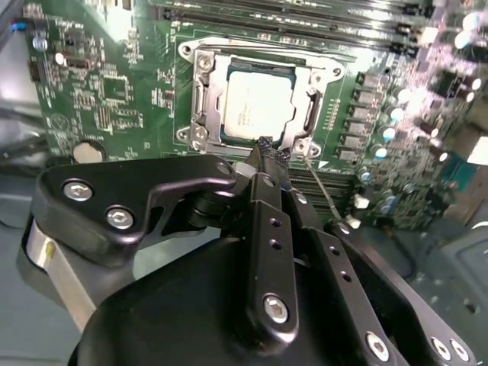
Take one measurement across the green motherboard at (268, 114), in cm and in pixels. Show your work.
Actual size ≈ 28.8 cm
Edges: (43, 114), (466, 114)
Size in pixels = 466 − 43 = 423 px
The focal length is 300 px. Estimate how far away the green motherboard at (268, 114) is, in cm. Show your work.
Distance = focal length × actual size ÷ size in pixels = 300 × 28.8 ÷ 423 = 20.4 cm
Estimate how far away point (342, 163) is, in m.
0.224
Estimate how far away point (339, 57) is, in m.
0.185
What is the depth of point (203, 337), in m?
0.058
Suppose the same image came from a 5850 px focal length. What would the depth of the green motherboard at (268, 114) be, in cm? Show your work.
Distance = focal length × actual size ÷ size in pixels = 5850 × 28.8 ÷ 423 = 398.3 cm
